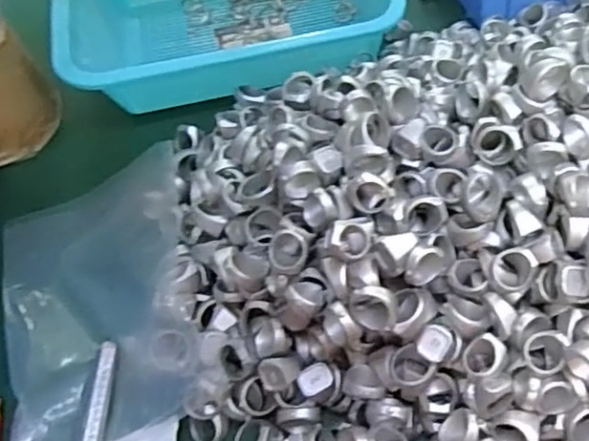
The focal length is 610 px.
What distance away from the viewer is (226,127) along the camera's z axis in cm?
48.2

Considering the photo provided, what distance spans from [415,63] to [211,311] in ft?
0.746

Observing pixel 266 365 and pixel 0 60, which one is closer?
pixel 266 365

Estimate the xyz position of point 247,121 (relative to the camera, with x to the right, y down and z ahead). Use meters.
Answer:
(-0.030, -0.075, 0.477)

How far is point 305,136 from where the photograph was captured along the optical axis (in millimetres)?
407

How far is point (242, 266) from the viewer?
400 mm

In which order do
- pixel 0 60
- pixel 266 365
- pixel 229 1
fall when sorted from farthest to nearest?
pixel 229 1
pixel 0 60
pixel 266 365

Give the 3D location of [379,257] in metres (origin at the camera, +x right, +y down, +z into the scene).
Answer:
(0.052, 0.021, 0.358)

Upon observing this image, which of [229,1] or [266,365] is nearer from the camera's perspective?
[266,365]

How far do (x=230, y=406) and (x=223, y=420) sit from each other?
0.56 inches

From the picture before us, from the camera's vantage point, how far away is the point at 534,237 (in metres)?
0.345

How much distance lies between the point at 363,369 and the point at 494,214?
0.122m

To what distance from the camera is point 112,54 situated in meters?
0.578

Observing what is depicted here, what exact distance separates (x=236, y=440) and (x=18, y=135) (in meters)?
0.302

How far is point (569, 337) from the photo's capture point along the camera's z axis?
32.4cm

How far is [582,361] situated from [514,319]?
1.76 inches

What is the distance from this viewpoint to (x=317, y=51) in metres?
0.516

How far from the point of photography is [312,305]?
35.5 centimetres

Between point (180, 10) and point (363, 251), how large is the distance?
1.200ft

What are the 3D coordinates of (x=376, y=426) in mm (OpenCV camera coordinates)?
(51, 120, 364)

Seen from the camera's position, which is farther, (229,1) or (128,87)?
(229,1)

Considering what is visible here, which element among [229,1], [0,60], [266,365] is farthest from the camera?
[229,1]

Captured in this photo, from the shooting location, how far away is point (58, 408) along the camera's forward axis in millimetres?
436
